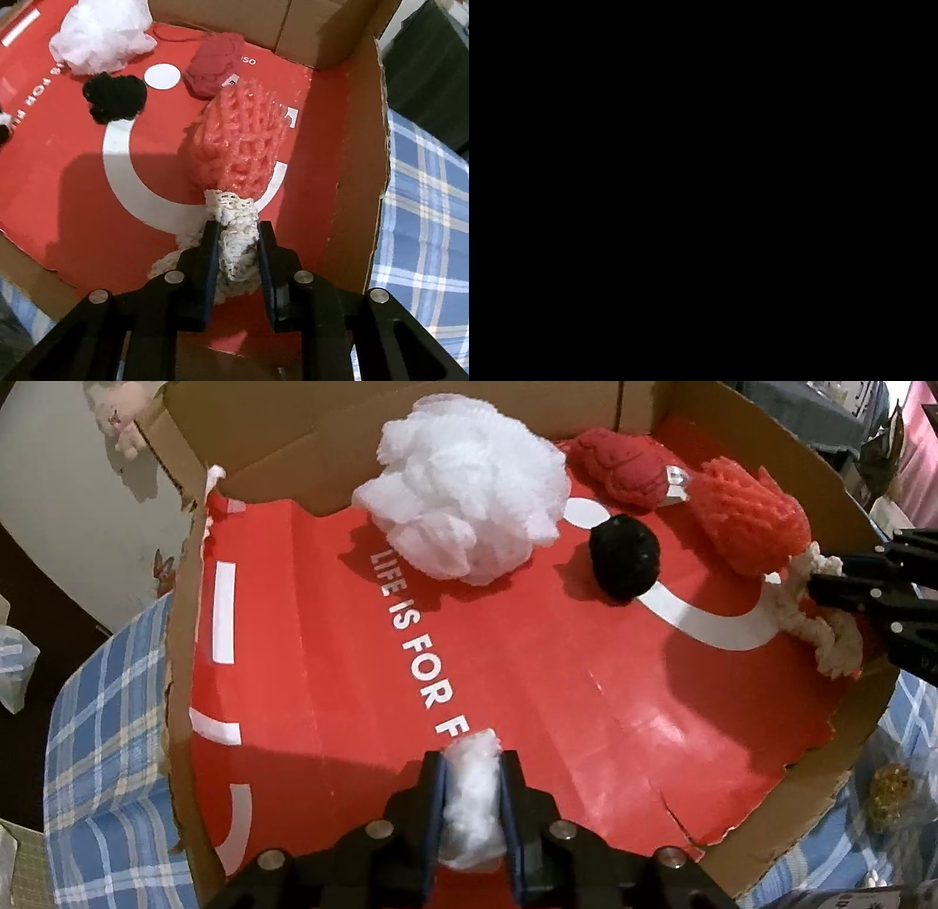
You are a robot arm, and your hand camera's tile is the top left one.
[request] I need the actual distance from the spot at pixel <151, 122> to the red-lined cardboard box seen at <36, 191>, not the on-screen one.
[reply] approx. 105 mm
[request] Next, the distance between the spot at pixel <257, 260> and the spot at pixel <127, 15>.
[reply] approx. 194 mm
[request] what depth is the spot at pixel <348, 19> at
[reply] approx. 157 mm
[request] what depth is the spot at pixel <257, 260> at
[reply] approx. 111 mm
